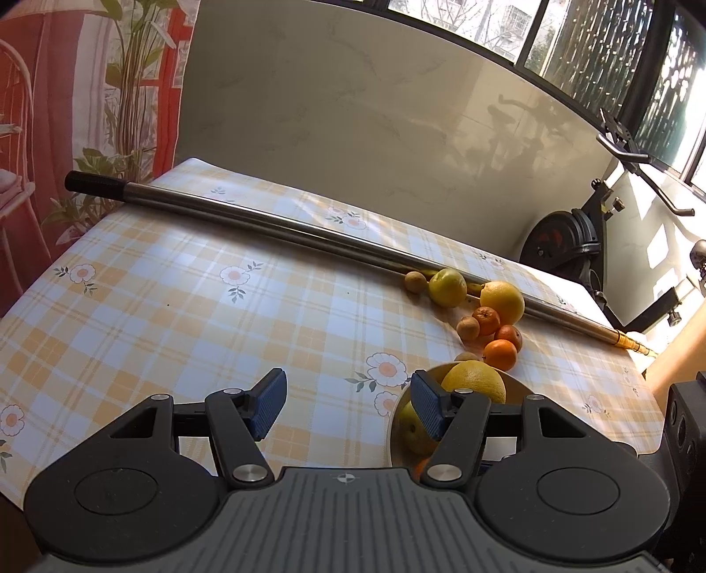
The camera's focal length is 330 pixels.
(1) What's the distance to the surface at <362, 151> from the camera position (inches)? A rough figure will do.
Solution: Approximately 55 in.
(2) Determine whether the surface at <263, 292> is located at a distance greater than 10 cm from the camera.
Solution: yes
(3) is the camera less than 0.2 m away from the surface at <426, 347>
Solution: no
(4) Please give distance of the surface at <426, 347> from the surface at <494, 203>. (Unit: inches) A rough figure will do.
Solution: Close to 55 in.
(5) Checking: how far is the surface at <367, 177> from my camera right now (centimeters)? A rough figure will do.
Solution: About 146 cm.
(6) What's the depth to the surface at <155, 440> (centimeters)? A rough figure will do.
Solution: Maybe 6 cm.
